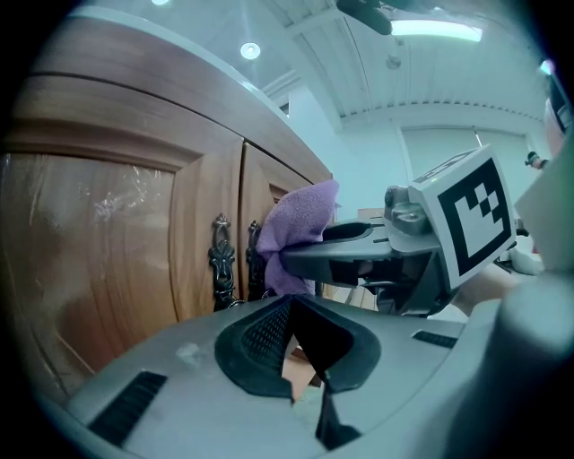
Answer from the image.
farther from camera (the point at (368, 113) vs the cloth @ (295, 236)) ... The point at (368, 113).
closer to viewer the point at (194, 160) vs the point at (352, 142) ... The point at (194, 160).
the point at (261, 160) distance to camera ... 13.4 centimeters.
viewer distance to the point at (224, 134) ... 9.7 centimeters.
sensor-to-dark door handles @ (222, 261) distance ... 9.5 centimeters.
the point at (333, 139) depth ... 231.6 centimeters.
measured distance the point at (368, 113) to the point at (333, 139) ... 88.2 centimeters.
